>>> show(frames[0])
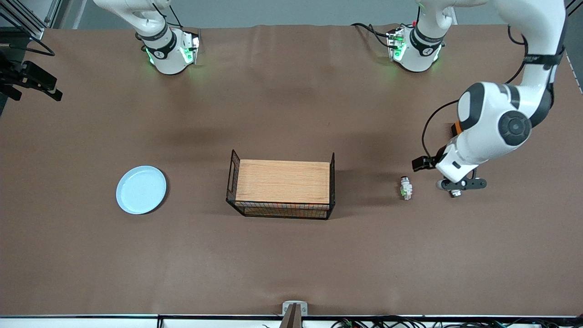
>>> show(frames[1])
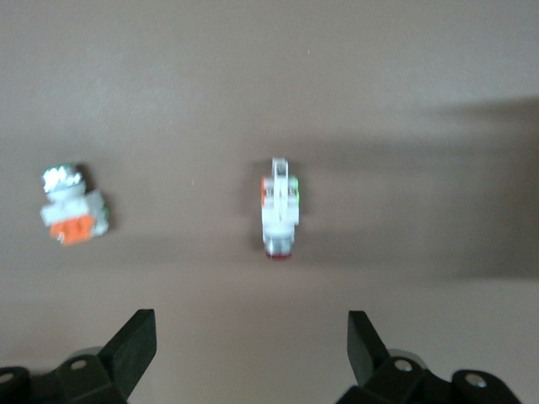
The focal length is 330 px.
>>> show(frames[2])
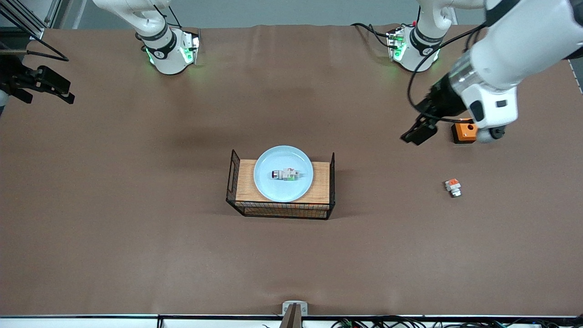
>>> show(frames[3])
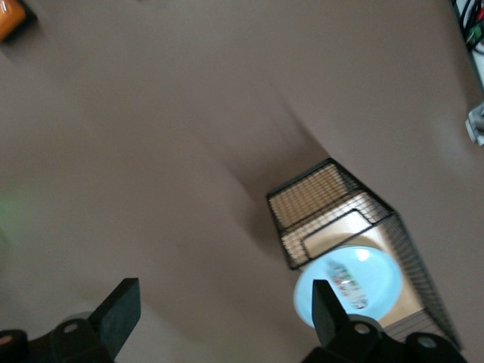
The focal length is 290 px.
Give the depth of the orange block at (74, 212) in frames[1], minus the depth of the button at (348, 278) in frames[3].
-9.8 in
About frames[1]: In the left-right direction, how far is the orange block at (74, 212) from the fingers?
Left: 6.0 in
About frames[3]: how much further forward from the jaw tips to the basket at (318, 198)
13.7 in
